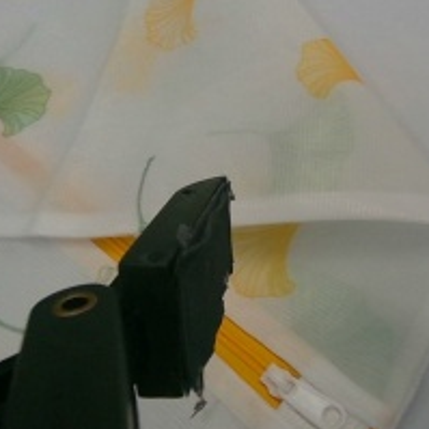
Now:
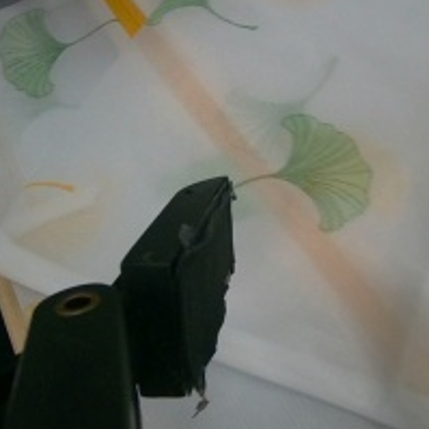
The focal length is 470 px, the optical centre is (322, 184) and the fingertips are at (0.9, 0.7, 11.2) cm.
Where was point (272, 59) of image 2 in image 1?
out of view
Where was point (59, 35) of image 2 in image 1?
out of view
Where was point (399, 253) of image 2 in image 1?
[63, 136]
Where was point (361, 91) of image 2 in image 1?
[50, 42]
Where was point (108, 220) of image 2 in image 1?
out of view
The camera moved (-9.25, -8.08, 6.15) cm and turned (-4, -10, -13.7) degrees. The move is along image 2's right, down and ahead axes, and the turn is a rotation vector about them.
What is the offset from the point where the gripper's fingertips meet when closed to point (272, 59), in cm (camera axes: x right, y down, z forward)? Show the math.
Match in image 1: out of view, so can't triangulate
Estimated depth ≈ 21.2 cm
Right of the camera = (x − centre x) × depth ÷ focal length = (272 − 322) × 21.2 ÷ 470 = -2.3 cm
Down from the camera = (y − centre y) × depth ÷ focal length = (59 − 184) × 21.2 ÷ 470 = -5.6 cm
From the fingertips = (right, down, depth) − fingertips = (-2.3, -5.6, 21.2) − (0.9, 0.7, 11.2) = (-3.2, -6.3, 10.0) cm
Would the fingertips close on that exact spot? no
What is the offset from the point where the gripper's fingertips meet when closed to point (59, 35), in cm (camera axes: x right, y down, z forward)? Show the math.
Match in image 1: out of view, so can't triangulate
Estimated depth ≈ 23.1 cm
Right of the camera ≈ -13.1 cm
Down from the camera ≈ -7.4 cm
From the fingertips = (right, down, depth) − fingertips = (-13.1, -7.4, 23.1) − (0.9, 0.7, 11.2) = (-14.0, -8.1, 11.9) cm
Would the fingertips close on that exact spot? no
